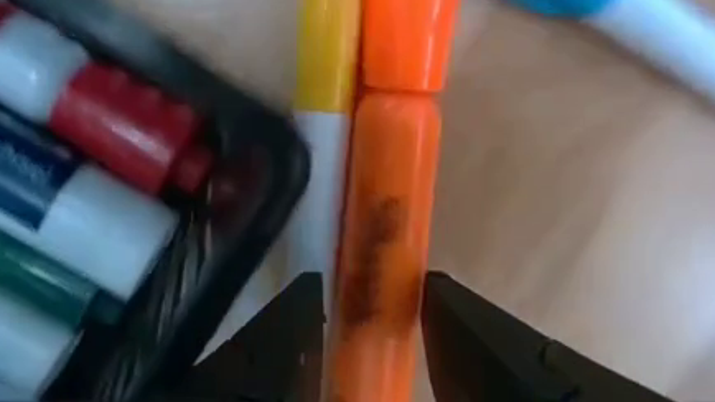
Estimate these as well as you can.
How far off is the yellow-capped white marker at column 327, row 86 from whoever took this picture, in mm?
99
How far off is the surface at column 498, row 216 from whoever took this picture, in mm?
126
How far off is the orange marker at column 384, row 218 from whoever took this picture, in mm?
100
